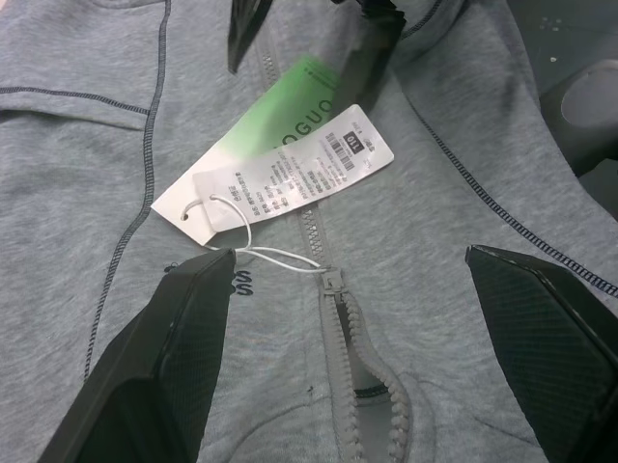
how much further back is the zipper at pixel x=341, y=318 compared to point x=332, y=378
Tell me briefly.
The difference in camera distance, the zipper at pixel x=341, y=318 minus point x=332, y=378, is 22mm.
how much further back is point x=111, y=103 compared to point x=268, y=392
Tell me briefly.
The difference in camera distance, point x=111, y=103 minus point x=268, y=392, is 96mm.
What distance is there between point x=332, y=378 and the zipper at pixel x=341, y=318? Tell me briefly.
The vector from point x=332, y=378 to the zipper at pixel x=341, y=318 has a length of 28mm.
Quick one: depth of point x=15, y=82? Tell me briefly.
Point x=15, y=82 lies at roughly 229mm from the camera.
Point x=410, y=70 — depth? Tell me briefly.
Seen from the camera, point x=410, y=70 lies at a depth of 224mm.
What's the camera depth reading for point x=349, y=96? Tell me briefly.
The z-distance from the camera to point x=349, y=96 is 215mm.
